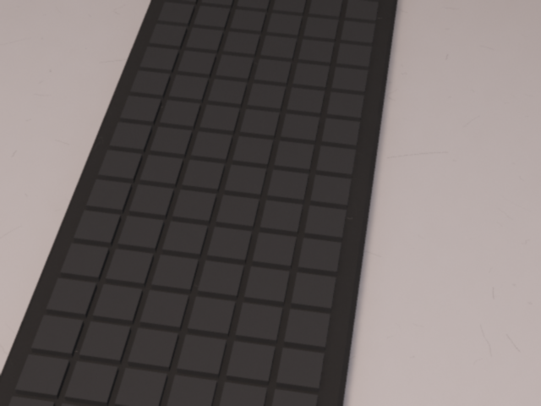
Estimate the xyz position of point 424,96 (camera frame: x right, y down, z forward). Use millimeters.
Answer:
(78, -54, 537)

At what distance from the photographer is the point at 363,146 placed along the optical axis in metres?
0.491

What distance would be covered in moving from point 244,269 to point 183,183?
54mm

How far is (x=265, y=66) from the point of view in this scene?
1.724 ft

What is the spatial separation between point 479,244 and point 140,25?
21.2 cm

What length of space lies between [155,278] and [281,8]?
0.190 metres

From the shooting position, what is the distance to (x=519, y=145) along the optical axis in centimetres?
51.3

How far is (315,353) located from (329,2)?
0.740 feet

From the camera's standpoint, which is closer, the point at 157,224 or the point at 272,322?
the point at 272,322

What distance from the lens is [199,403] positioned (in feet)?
1.286

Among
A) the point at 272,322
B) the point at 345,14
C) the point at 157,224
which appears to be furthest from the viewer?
the point at 345,14

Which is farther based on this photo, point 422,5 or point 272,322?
point 422,5

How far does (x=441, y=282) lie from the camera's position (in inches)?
17.87

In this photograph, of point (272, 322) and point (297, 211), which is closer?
point (272, 322)

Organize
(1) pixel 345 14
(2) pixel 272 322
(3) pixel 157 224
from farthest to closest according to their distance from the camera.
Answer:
(1) pixel 345 14 → (3) pixel 157 224 → (2) pixel 272 322

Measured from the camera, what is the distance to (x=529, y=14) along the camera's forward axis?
584 mm

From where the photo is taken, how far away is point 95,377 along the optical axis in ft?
1.310

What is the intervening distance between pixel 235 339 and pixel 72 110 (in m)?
0.172

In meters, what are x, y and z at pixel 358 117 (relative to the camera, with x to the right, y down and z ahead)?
(0.041, -0.040, 0.500)

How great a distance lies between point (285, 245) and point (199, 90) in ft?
0.350

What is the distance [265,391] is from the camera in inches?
15.58

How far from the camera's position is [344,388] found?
403 mm

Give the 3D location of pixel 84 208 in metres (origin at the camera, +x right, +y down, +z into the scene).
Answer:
(-0.080, 0.002, 0.463)
